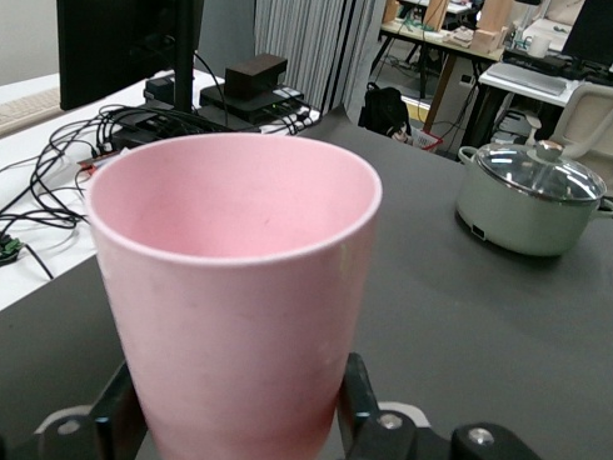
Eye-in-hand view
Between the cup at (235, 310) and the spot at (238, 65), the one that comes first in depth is the cup at (235, 310).
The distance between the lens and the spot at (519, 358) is 28.8 in.
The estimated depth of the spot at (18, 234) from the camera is 29.5 in.
